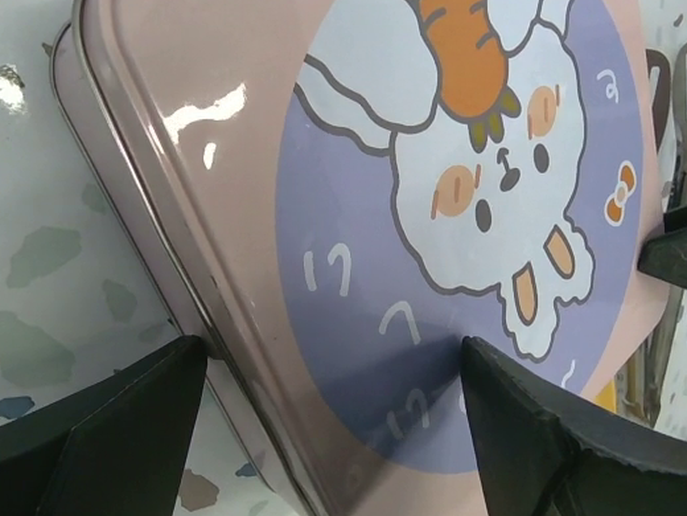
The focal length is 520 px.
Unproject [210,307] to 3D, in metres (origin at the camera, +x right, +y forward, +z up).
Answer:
(-0.028, 0.110, -0.011)

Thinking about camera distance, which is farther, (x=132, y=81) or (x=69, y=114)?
(x=69, y=114)

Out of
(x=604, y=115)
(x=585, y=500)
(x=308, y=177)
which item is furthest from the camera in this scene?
(x=604, y=115)

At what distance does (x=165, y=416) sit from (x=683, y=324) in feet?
1.51

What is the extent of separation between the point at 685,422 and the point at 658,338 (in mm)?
200

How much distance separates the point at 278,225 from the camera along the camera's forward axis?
0.11m

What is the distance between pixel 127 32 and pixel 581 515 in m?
0.10

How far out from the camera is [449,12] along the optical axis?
13.0 cm

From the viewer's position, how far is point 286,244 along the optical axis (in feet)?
0.36

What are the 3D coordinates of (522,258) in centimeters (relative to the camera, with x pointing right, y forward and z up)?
(5.6, 16.0, 0.0)

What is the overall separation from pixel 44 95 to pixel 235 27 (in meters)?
0.07

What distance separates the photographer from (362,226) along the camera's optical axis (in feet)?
0.40

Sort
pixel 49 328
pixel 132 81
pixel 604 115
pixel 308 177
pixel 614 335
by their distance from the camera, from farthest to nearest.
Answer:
pixel 614 335 > pixel 604 115 > pixel 49 328 > pixel 308 177 > pixel 132 81

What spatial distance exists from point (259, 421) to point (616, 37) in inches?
6.77

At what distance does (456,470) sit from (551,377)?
0.165 feet

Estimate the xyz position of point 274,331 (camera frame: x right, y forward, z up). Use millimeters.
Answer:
(-15, 110, -16)

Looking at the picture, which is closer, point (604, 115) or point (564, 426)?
point (564, 426)

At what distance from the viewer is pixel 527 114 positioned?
0.503 ft

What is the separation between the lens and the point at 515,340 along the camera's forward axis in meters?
0.16

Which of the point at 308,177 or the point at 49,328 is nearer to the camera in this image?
the point at 308,177

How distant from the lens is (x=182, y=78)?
93mm

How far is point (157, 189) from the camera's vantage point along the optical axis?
0.325 feet

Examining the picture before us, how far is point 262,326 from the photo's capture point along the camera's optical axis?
0.355 ft
